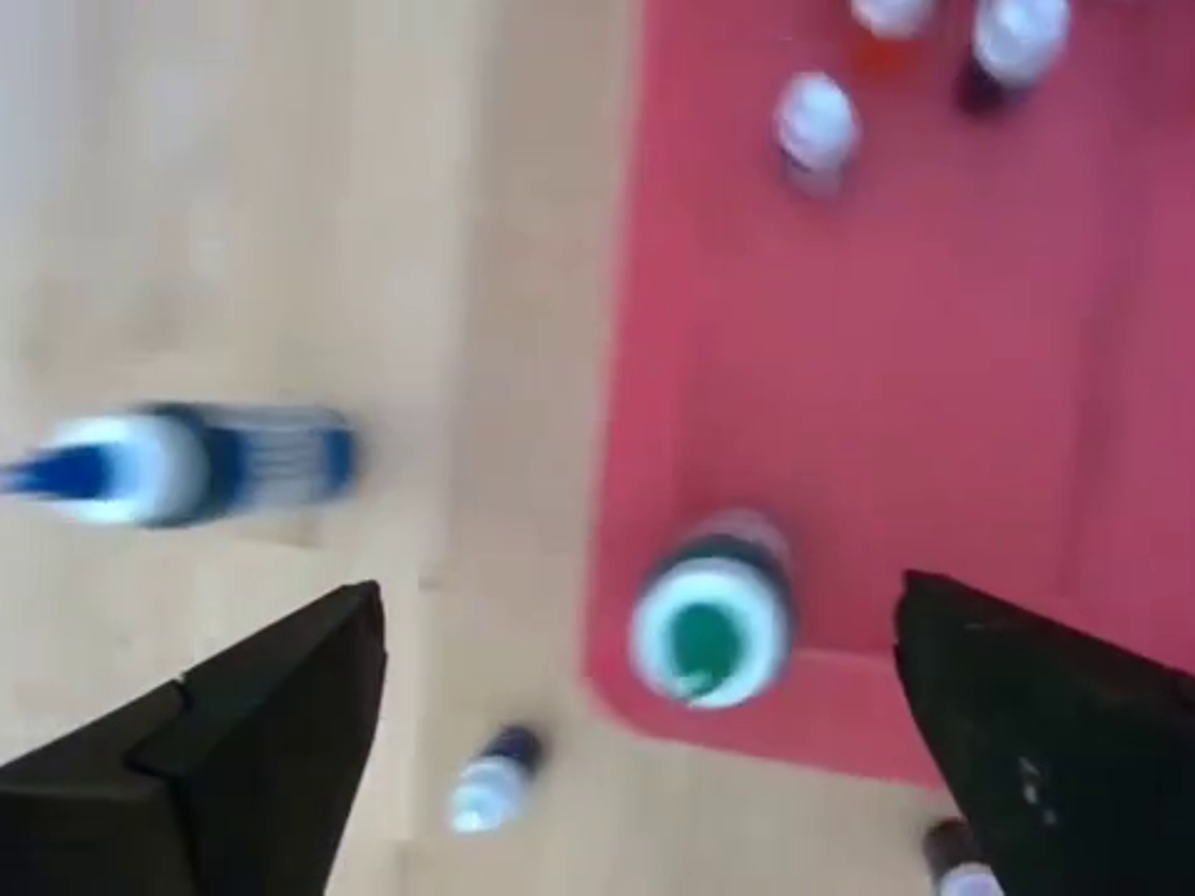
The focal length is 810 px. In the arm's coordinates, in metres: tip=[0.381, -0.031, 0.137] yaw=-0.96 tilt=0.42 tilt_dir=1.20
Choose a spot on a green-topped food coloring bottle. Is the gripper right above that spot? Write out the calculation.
Green-topped food coloring bottle: at (705, 630)
Going straight down, the gripper lands at: (678, 546)
Offset right in the image ≈ 0.007 m
Offset up in the image ≈ -0.015 m
Image right, in the arm's axes = (cos(yaw), sin(yaw)) = (cos(-0.96), sin(-0.96)) = (0.574, -0.819)
Image up, in the arm's axes = (-sin(yaw), cos(yaw)) = (0.819, 0.574)
Move = offset right * image right + offset up * image up = 0.007 * (0.574, -0.819) + (-0.015) * (0.819, 0.574) = (-0.008, -0.014) m
Target = tip + move = (0.381, -0.031) + (-0.008, -0.014) = (0.373, -0.045) m
Distance to move = sqrt((-0.008)^2 + (-0.014)^2) = 0.016 m
Lined up (within 0.02 m)? 0.016 < 0.02, so yes
